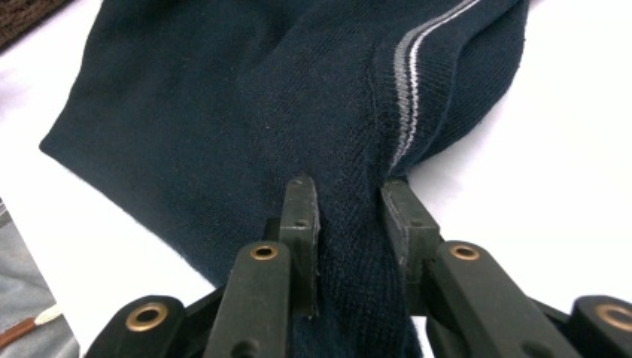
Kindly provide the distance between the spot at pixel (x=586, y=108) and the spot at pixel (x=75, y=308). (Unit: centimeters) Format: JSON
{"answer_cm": 27.3}
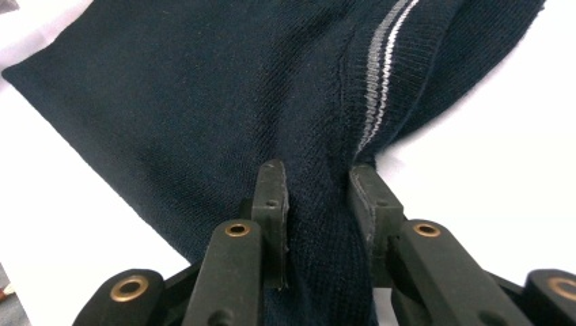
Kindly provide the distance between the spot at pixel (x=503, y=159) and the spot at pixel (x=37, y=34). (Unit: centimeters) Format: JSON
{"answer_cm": 33.2}
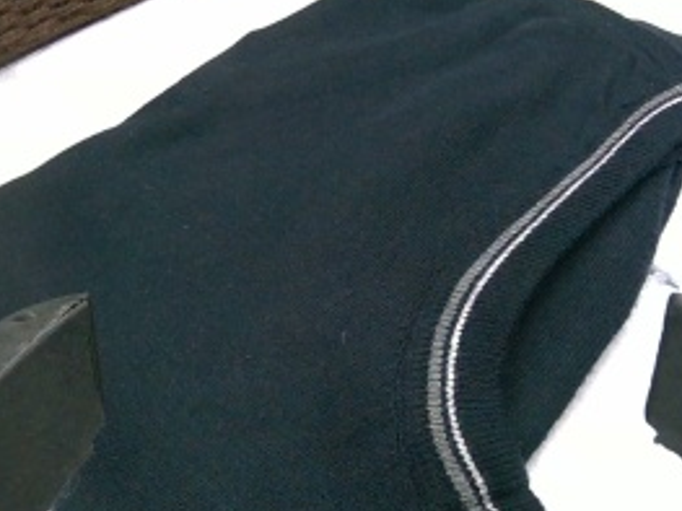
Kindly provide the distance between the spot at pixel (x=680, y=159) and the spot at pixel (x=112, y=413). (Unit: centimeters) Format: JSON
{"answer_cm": 22.4}
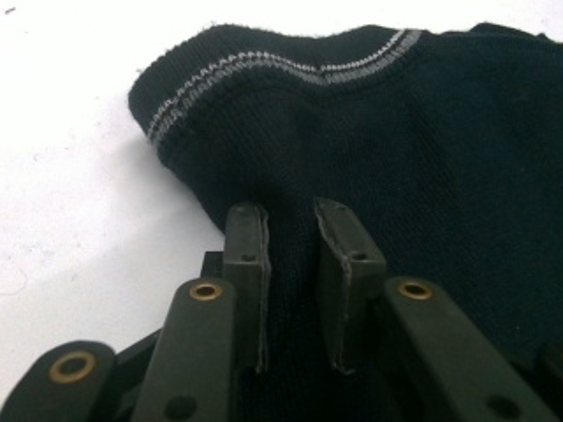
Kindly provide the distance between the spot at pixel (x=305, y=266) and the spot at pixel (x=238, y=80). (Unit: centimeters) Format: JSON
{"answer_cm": 4.9}
